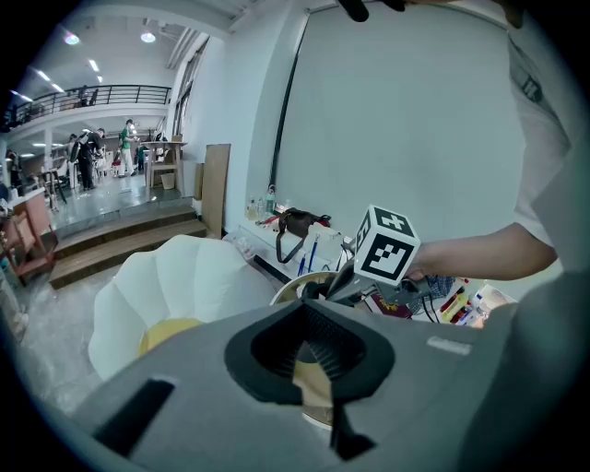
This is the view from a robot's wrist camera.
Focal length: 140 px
Operator: Camera distance of the tray located at (289,287)? I need it in millimeters. No need to be exact. Spell it out.
Robot: Five hundred forty-eight millimetres.
Operator: Give me the range from the camera to the spot at (196,132). I need it in millimeters. No need to be exact. Spell it out.
Robot: One thousand five hundred twenty-one millimetres.
Operator: Under 1700 millimetres from the camera, the spot at (348,239)?
Robot: Yes.
Operator: Let me check the distance from the spot at (303,230) to the tray located at (289,287). I need it in millimeters. No need to be exact. Spell it out.
Robot: Five hundred thirty-three millimetres.
Operator: Q: distance between the spot at (196,132) and the spot at (221,277)? I need it in millimeters. No need to be exact. Spell it out.
Robot: Two thousand two hundred eighty-three millimetres.
Operator: Depth reading at the spot at (309,123)? I need it in millimeters. No need to be exact. Spell it out.
Robot: Eight hundred eighty-two millimetres.
Operator: Taking 400 millimetres as the threshold, is the spot at (221,277) beyond it from the camera?
Robot: Yes.
Operator: Taking 2000 millimetres as the threshold, is the spot at (303,230) beyond it from the camera?
Robot: No.
